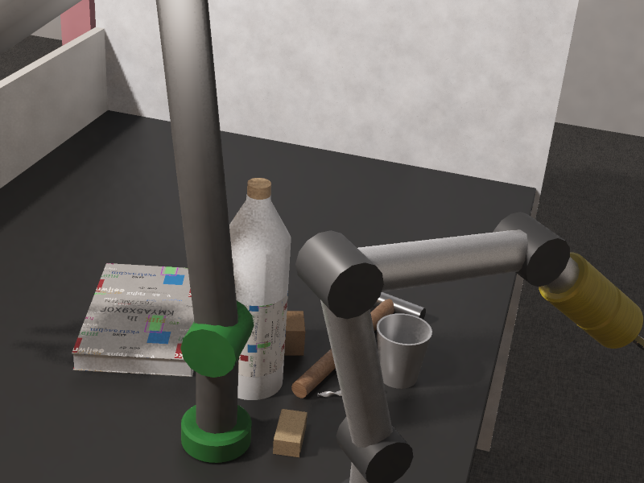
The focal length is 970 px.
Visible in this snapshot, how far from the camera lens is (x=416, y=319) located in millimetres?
1395

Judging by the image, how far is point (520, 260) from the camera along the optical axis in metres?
1.081

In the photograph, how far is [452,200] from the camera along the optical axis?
192.2 centimetres

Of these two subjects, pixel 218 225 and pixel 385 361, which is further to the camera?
pixel 385 361

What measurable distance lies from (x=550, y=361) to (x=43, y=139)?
4.884 ft

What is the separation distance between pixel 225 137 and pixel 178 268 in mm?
606

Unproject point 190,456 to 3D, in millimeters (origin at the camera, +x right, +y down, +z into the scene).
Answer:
(-167, 273, 1235)

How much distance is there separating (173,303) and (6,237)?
1.271 ft

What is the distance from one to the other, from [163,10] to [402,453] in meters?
0.541

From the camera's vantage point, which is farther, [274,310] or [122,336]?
[122,336]

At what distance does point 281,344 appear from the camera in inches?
52.12

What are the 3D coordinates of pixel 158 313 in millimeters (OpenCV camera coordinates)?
(-244, 108, 1457)

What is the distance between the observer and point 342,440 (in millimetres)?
1107

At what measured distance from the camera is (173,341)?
1397mm

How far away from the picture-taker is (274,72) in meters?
2.042

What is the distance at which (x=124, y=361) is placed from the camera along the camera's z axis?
1.367m

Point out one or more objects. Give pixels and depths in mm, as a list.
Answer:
- book [137, 322]: 1433 mm
- bottle [261, 289]: 1253 mm
- box [290, 433]: 1248 mm
- cup [399, 356]: 1348 mm

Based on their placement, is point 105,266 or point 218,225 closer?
point 218,225
